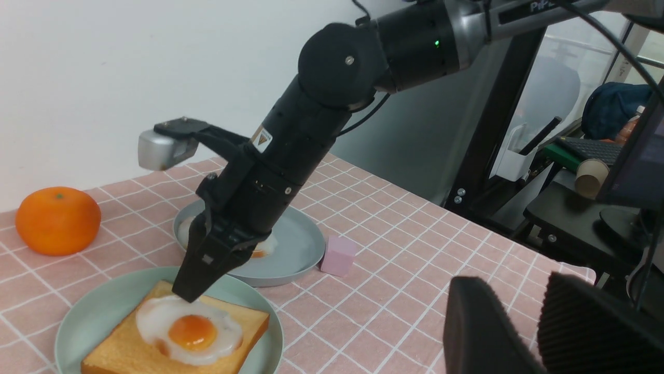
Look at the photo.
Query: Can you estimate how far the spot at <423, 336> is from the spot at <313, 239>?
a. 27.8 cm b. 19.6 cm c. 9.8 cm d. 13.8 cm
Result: b
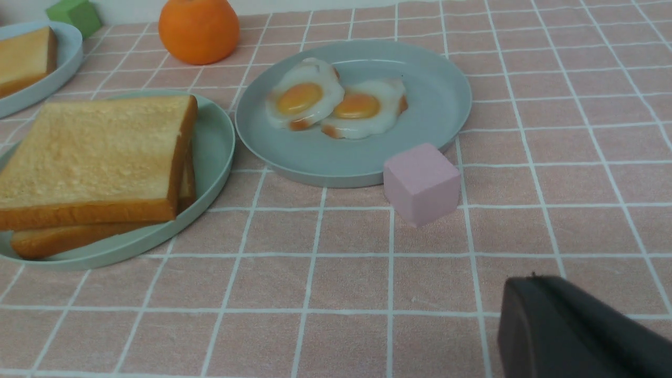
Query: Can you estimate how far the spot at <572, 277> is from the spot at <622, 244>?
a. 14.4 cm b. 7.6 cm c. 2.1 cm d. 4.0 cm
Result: d
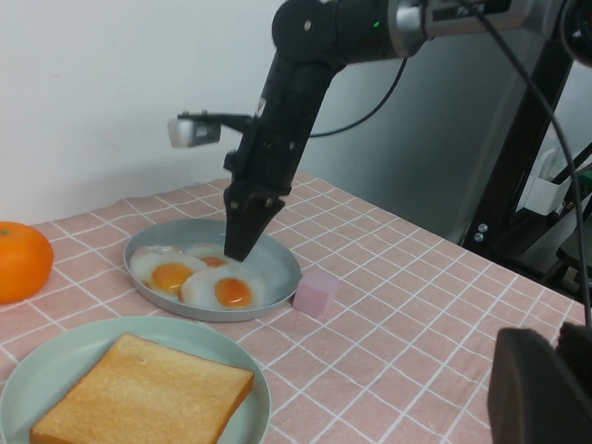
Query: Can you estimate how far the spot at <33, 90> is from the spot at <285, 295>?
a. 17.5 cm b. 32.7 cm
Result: b
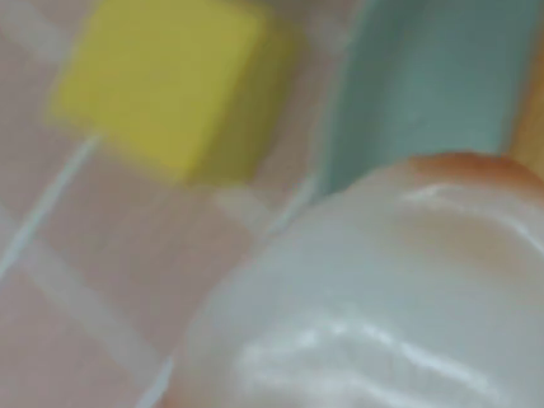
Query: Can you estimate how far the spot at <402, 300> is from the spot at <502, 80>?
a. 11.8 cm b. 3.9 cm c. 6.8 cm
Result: a
